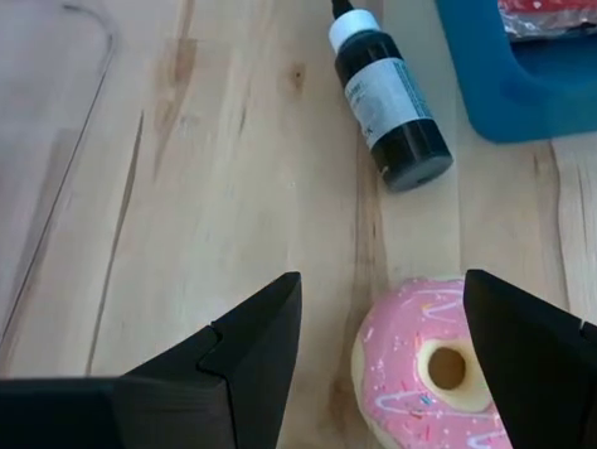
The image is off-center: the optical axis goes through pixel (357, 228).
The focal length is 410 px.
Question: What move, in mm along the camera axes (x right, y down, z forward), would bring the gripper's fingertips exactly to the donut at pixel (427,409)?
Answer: (19, 55, 53)

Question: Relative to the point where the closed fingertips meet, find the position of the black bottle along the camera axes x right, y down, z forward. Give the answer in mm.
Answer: (16, -51, 82)

